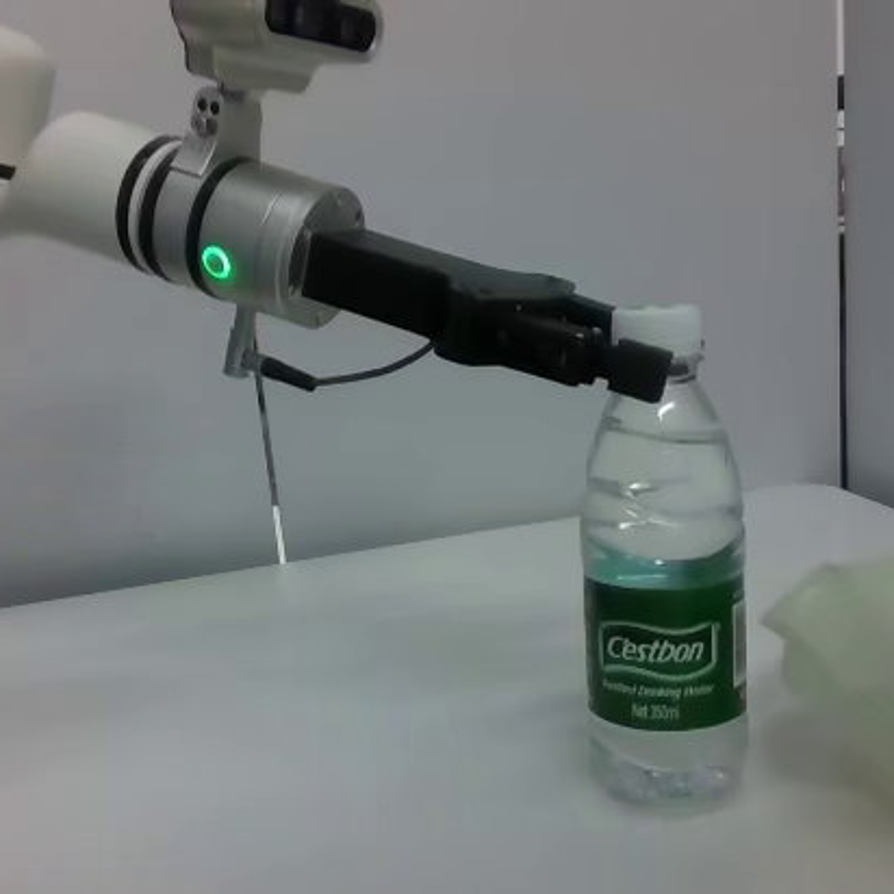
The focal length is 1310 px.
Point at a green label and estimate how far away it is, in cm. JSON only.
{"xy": [665, 645], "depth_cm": 45.8}
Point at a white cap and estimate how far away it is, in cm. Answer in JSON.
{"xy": [658, 326], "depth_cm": 44.4}
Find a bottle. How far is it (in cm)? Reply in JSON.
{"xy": [665, 504], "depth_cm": 45.1}
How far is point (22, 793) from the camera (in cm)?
55.8
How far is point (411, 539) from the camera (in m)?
0.89
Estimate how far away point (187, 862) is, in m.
0.49
